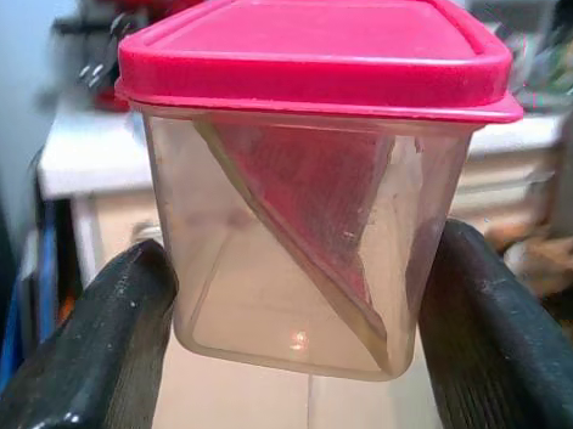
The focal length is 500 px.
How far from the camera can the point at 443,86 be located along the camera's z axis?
69 mm

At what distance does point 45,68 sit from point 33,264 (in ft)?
2.187

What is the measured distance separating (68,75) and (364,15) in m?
1.036

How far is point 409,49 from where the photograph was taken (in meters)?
0.075

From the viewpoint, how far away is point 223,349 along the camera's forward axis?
0.376 ft

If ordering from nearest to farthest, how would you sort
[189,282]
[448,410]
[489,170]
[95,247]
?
[448,410] → [189,282] → [95,247] → [489,170]

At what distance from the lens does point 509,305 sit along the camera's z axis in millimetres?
71

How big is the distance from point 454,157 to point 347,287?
34 mm

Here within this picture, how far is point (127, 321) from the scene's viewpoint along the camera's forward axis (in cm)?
7.2

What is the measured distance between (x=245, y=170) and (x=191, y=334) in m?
0.047

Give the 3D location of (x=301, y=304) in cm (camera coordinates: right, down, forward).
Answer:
(0.3, 1.9, 10.4)

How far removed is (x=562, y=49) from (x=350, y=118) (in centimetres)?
115.3

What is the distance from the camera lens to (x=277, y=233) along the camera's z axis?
3.72 inches

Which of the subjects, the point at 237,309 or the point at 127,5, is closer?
the point at 237,309

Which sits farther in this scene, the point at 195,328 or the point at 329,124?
the point at 195,328

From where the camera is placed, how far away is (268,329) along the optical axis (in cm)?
11.0

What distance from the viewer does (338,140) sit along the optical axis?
3.08 inches

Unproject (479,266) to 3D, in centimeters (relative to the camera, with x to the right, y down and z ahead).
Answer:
(3.1, 0.9, 8.3)

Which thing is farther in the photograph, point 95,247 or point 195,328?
point 95,247

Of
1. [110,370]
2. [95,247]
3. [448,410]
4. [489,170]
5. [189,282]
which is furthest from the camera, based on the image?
[489,170]

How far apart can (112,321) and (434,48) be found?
0.063 metres

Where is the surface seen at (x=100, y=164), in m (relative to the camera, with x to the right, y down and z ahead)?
(-0.210, -0.056, 0.547)

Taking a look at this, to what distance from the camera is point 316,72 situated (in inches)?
2.80
